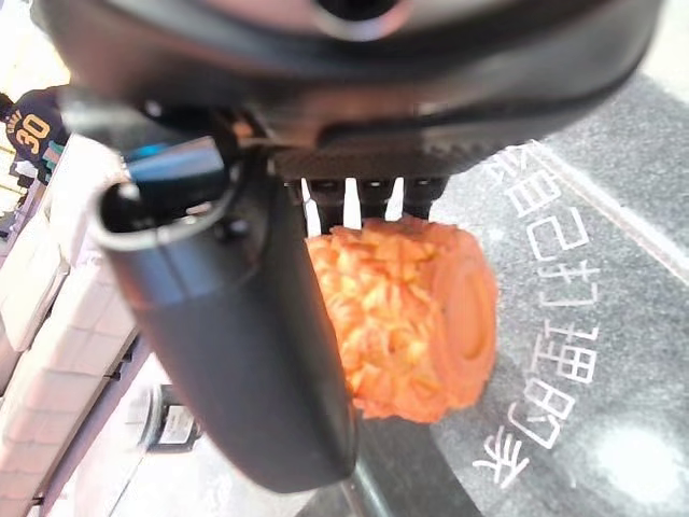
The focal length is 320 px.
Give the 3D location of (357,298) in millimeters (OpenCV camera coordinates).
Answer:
(4, 9, 90)

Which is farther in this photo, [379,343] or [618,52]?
[379,343]

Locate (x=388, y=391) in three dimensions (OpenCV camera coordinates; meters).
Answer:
(0.012, 0.033, 0.087)

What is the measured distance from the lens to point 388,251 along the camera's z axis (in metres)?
0.09

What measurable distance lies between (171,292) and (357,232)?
0.07m

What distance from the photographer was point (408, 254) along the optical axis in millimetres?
93

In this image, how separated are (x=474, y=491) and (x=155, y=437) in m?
0.24

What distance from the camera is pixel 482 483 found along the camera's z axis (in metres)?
0.13

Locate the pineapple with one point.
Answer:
(404, 312)

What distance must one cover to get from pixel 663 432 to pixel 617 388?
1.7 cm

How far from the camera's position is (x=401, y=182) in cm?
18.0

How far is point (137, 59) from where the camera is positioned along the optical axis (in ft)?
0.13

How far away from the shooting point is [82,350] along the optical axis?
1.26 meters

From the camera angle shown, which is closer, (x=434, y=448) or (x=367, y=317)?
(x=367, y=317)

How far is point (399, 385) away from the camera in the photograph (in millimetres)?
87

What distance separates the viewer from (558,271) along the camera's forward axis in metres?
0.14

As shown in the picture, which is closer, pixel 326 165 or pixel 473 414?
pixel 326 165

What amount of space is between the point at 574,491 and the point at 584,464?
0.40 inches
